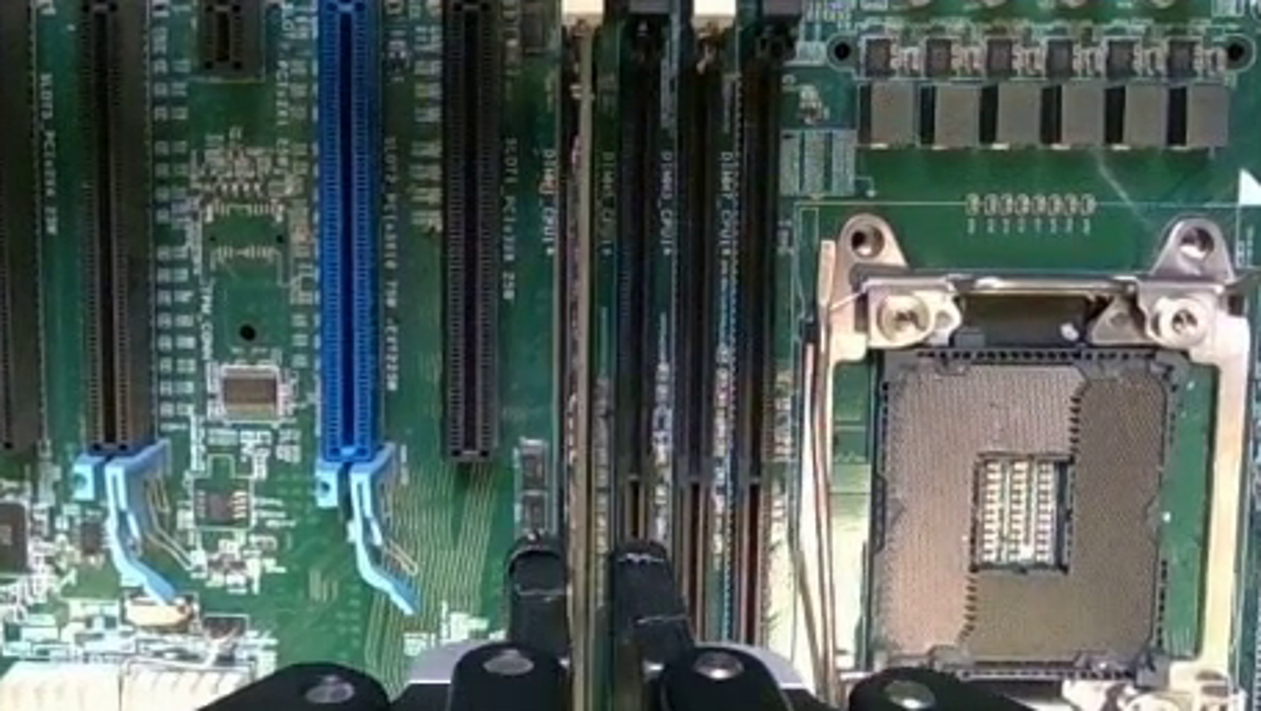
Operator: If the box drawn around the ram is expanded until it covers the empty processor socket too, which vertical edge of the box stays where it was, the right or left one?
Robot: left
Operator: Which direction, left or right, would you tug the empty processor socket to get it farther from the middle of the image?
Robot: right
